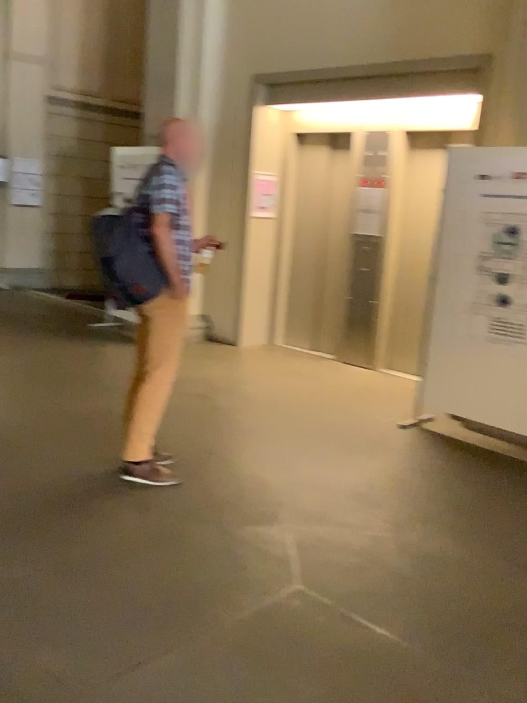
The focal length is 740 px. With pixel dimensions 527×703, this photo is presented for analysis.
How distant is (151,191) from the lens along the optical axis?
142 inches

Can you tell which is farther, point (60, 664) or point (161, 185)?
point (161, 185)

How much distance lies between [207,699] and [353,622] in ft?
2.23

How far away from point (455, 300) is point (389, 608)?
8.54ft

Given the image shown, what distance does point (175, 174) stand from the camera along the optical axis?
3.69 meters

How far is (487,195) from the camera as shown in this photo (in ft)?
15.8

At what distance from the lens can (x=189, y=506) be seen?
361cm

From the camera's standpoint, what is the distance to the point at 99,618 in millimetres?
2628

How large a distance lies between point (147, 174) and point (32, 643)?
2.19 m

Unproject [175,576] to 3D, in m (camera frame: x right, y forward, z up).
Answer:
(-0.34, 2.95, -0.88)

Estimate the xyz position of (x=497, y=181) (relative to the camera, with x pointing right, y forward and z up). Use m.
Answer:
(1.51, 4.73, 1.09)

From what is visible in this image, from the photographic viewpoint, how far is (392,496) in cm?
392

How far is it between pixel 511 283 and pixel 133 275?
2466mm

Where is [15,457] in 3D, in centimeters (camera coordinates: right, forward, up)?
(-135, 403, -57)

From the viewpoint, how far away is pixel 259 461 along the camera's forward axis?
169 inches

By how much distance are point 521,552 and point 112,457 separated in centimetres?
218

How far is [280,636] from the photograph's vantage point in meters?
2.62

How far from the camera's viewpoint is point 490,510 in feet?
12.6

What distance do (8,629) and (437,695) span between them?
4.65ft
